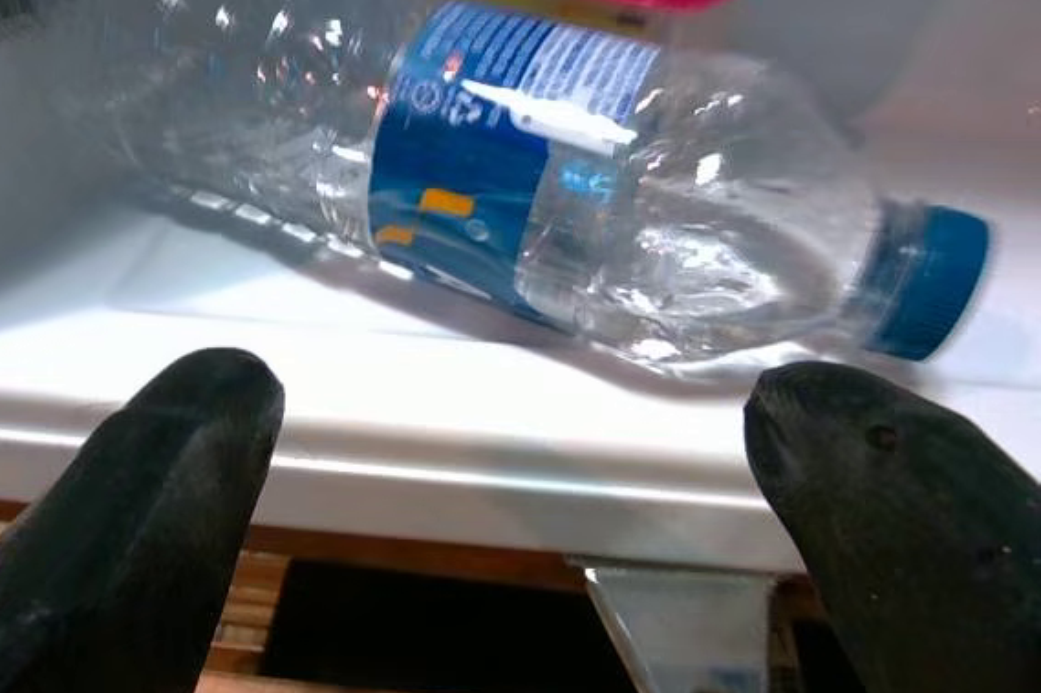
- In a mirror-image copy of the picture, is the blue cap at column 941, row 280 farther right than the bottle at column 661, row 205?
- No
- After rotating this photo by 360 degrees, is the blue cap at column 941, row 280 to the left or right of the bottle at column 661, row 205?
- Right
